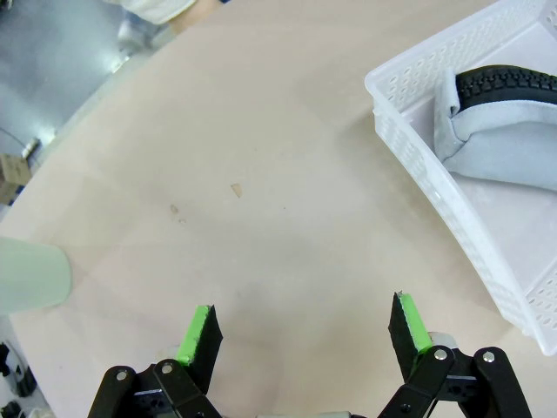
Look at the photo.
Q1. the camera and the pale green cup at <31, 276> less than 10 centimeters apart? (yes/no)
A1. no

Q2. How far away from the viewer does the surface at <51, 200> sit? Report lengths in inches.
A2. about 12.2 inches

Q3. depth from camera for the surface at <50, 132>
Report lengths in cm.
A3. about 131.5 centimeters

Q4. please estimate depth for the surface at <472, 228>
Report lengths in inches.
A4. about 6.3 inches

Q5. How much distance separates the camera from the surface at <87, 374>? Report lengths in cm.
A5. about 27.1 centimeters

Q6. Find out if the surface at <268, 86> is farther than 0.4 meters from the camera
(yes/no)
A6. no

